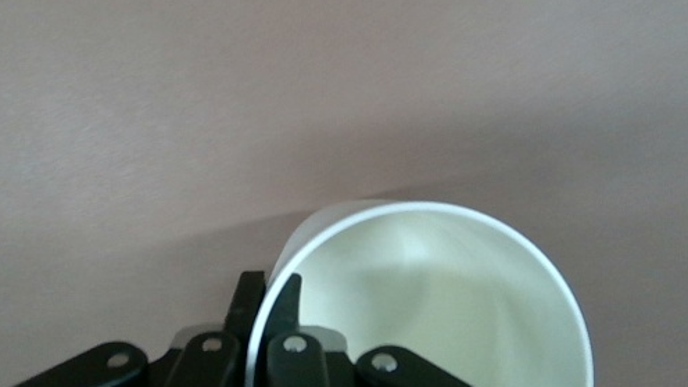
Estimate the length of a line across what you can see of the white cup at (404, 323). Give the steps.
True size ≈ 8.6 cm
Opposite edges: (255, 324), (584, 323)
Size in pixels = sqrt((584 - 255)^2 + (324 - 323)^2) = 329 px
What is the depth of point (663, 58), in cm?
22.6
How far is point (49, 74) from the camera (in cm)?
22.1
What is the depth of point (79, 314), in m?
0.217
